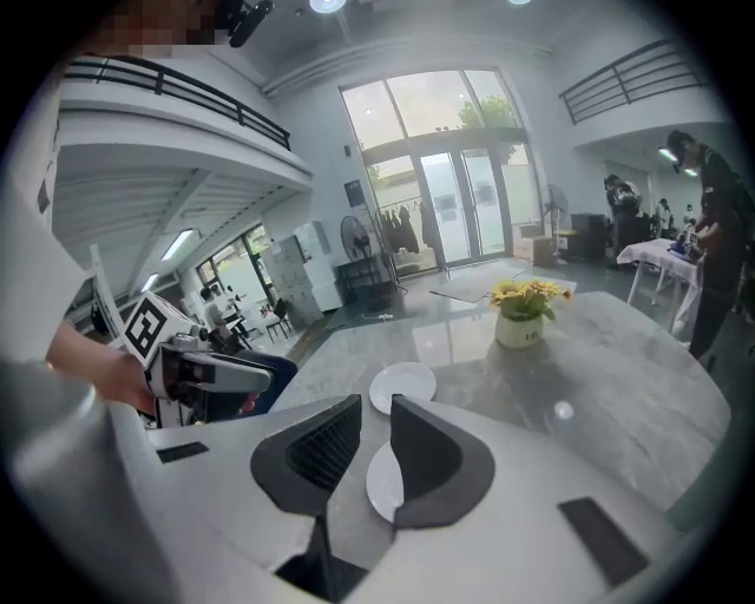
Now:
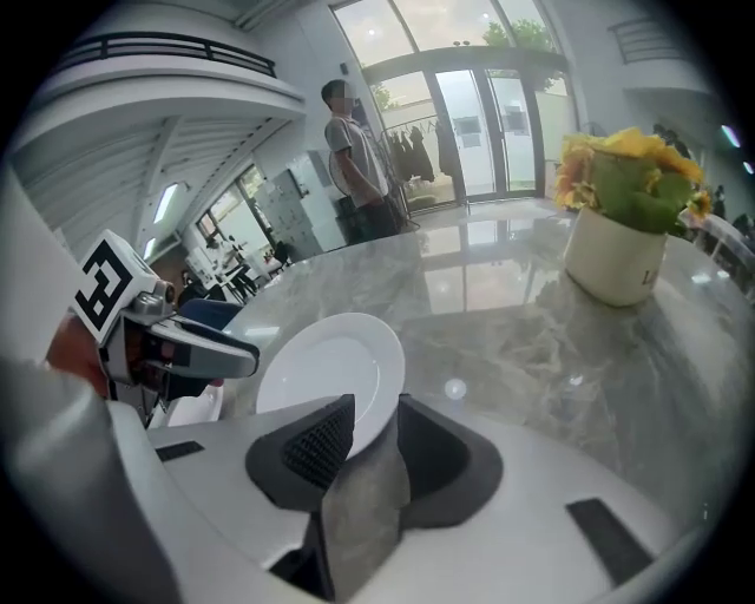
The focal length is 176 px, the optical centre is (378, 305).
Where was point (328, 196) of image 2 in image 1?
[328, 262]
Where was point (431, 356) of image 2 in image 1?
[440, 377]
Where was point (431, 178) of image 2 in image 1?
[416, 250]
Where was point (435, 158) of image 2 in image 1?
[419, 233]
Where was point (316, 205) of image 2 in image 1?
[317, 270]
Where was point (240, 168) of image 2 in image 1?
[248, 225]
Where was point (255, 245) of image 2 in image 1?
[253, 299]
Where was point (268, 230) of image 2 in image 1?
[267, 286]
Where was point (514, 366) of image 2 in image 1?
[469, 376]
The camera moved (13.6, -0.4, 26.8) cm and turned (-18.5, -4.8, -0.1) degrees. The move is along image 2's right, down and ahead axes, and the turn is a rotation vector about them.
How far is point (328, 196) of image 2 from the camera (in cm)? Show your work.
In image 1: (328, 262)
Lens distortion: too large to triangulate
Depth ≈ 241.3 cm
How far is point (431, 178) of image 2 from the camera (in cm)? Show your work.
In image 1: (416, 250)
Lens distortion: too large to triangulate
Depth ≈ 219.7 cm
